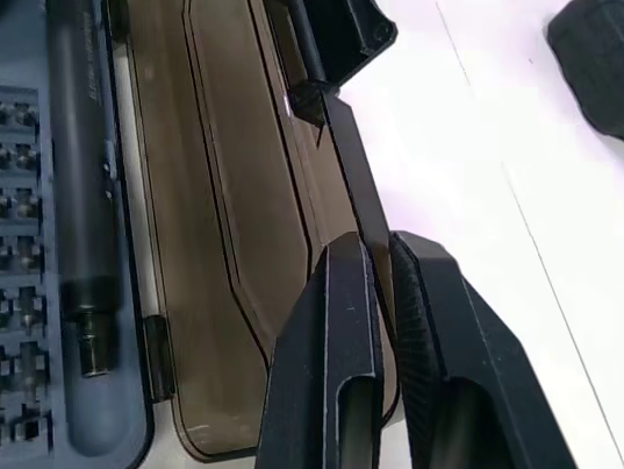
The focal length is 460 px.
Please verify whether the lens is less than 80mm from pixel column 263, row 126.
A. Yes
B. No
B.
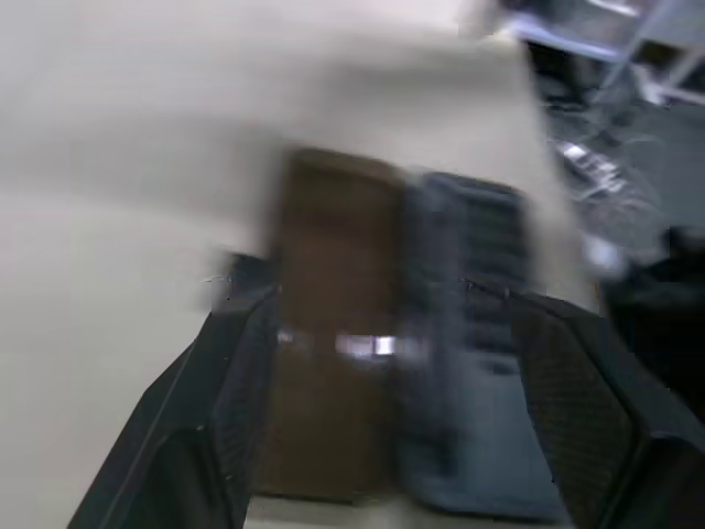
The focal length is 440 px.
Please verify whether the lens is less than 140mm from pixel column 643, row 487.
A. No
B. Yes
B.
